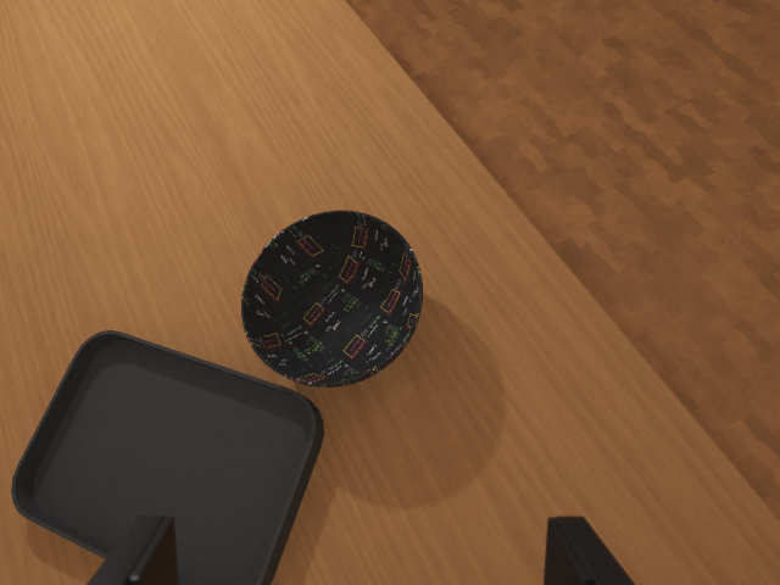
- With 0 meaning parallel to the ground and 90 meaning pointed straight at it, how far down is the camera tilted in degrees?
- About 66 degrees.
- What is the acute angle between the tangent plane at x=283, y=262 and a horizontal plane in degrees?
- About 65 degrees.
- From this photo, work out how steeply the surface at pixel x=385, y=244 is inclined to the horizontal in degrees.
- About 65 degrees.
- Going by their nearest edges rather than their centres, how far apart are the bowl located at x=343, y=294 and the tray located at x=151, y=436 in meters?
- About 0.017 m.
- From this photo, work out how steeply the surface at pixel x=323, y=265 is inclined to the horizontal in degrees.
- About 46 degrees.
